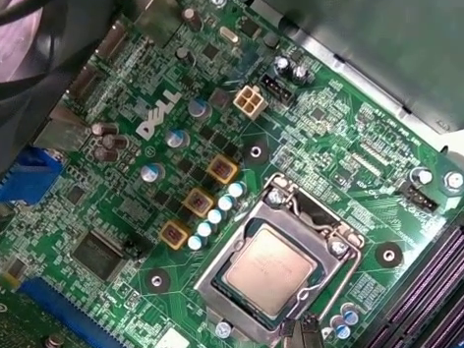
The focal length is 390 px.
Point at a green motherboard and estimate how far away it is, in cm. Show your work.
Location: (141, 197)
Endpoints: (125, 346), (331, 70)
Span in the image = sqrt((331 - 125)**2 + (346 - 70)**2) = 344 px
Real span ~ 15.9 cm
Distance = focal length * real span / span in the image = 390 * 15.9 / 344 = 18.0 cm
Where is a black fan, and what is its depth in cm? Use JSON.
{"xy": [39, 12], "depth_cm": 11.9}
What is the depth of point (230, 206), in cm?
17.0
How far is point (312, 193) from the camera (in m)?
0.175
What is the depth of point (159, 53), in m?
0.178
